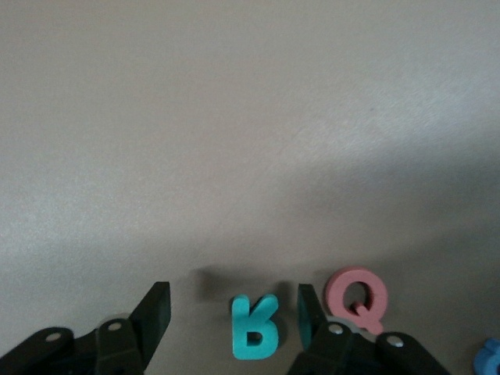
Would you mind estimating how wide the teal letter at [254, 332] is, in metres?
0.024 metres
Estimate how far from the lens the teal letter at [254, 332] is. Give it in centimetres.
17.0 centimetres
